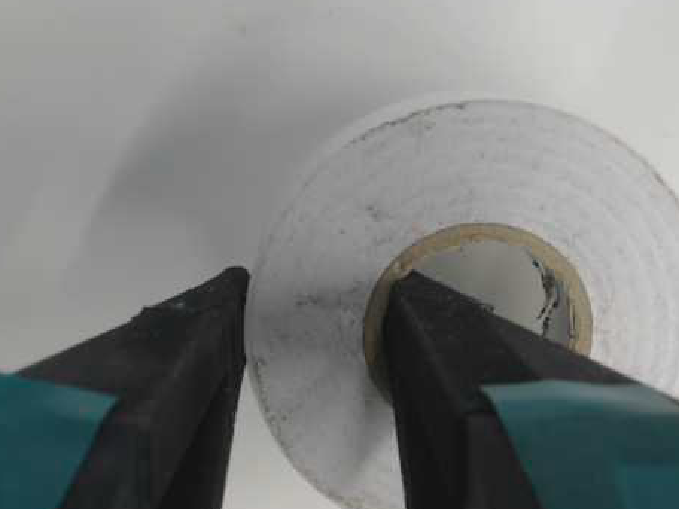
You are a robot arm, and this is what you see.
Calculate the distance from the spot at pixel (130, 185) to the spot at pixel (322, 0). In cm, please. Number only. 5.0
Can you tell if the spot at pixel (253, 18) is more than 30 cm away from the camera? No.
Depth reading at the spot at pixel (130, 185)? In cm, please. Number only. 18.0
